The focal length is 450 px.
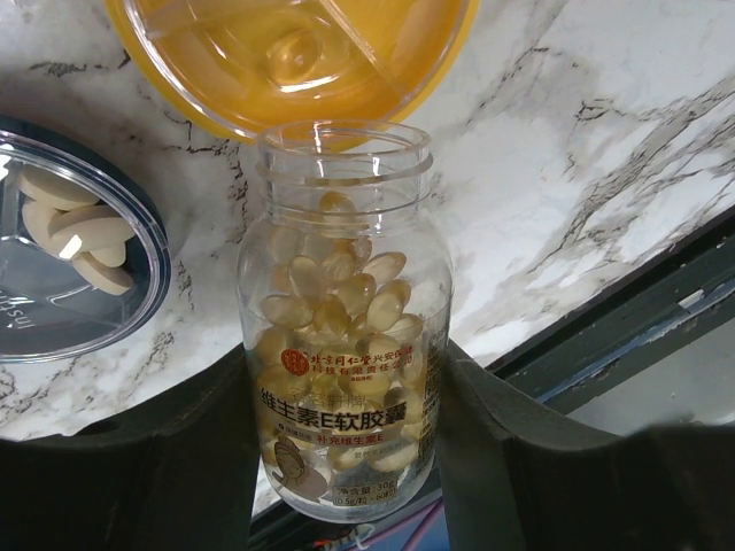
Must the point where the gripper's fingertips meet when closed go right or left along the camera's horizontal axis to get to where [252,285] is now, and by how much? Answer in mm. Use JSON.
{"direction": "left", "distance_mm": 19}

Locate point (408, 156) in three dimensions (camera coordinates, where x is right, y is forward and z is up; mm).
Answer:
(7, 86, 24)

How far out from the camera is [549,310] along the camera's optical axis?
0.246 m

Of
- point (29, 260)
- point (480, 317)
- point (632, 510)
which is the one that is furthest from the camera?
point (480, 317)

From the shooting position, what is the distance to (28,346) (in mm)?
125

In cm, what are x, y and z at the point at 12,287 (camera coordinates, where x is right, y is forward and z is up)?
(-9.3, 11.5, -0.2)

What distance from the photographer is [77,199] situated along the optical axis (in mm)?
105

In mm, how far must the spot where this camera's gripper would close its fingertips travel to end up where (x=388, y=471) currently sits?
51

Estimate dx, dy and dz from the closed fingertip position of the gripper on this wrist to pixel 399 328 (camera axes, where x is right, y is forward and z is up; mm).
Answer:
(12, -56, 9)

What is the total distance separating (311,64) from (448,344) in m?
0.079

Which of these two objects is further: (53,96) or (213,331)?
(213,331)

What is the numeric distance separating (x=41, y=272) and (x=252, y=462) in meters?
0.074

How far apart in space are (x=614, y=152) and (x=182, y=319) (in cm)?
17.4

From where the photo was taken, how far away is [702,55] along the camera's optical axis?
14.8cm

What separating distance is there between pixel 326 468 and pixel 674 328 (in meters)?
0.308

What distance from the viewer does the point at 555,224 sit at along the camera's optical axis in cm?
19.1

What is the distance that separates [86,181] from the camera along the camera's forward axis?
0.098m

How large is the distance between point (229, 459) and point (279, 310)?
36mm

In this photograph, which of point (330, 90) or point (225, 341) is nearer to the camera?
point (330, 90)

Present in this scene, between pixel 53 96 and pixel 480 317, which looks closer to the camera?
pixel 53 96

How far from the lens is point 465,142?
0.475 feet

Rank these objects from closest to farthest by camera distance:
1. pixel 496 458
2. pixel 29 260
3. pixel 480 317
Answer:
pixel 496 458
pixel 29 260
pixel 480 317

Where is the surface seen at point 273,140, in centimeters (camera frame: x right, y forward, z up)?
(-2.0, 9.2, 2.9)

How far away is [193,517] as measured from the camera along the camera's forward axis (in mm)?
80

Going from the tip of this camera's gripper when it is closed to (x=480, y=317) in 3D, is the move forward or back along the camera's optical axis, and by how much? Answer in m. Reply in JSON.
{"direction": "forward", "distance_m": 0.079}

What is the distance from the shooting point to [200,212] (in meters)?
0.133

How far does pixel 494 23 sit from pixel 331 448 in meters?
0.115
